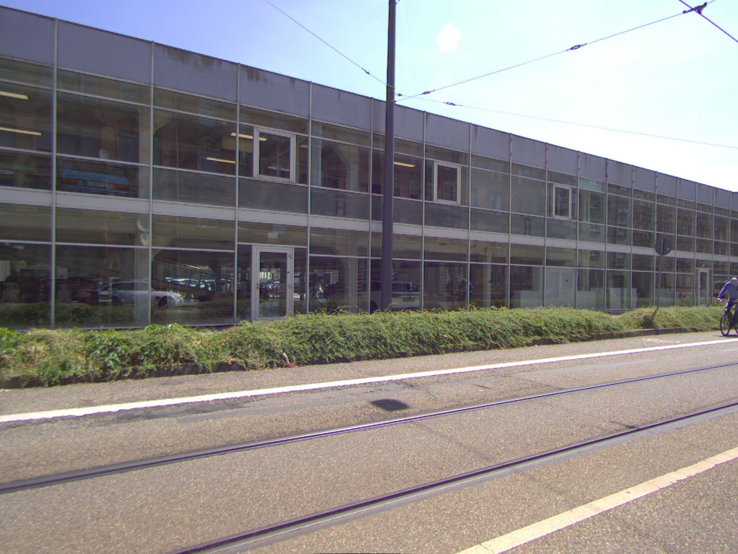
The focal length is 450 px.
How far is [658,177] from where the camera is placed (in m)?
24.4

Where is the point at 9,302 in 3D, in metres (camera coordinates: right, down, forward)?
(-11.74, 0.80, 14.64)

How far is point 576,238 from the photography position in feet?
67.4

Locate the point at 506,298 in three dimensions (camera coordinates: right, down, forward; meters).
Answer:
(6.79, 1.04, 22.54)

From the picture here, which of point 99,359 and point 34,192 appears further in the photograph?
point 34,192

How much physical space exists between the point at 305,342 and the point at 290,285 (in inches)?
205

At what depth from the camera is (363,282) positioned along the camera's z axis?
48.5 ft

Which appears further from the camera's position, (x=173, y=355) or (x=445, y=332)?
(x=445, y=332)

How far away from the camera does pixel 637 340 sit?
11956 millimetres

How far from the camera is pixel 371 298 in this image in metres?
16.3

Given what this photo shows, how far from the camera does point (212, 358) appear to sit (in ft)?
24.8

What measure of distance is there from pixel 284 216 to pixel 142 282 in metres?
4.25

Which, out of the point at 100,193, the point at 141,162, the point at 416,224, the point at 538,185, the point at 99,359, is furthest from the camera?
the point at 538,185

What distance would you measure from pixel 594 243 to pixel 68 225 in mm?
20562

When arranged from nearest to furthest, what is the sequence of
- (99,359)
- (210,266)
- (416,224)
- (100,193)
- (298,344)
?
1. (99,359)
2. (298,344)
3. (100,193)
4. (416,224)
5. (210,266)

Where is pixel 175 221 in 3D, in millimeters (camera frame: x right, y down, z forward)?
(-5411, -1479, 12612)

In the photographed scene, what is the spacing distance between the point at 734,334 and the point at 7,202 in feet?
64.7

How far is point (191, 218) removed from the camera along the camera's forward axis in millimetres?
12644

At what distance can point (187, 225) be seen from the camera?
13.0 metres

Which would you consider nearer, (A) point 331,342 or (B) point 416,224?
(A) point 331,342

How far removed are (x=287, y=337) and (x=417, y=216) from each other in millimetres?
8858

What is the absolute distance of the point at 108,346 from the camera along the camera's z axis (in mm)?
6942

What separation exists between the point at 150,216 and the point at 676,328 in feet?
54.7
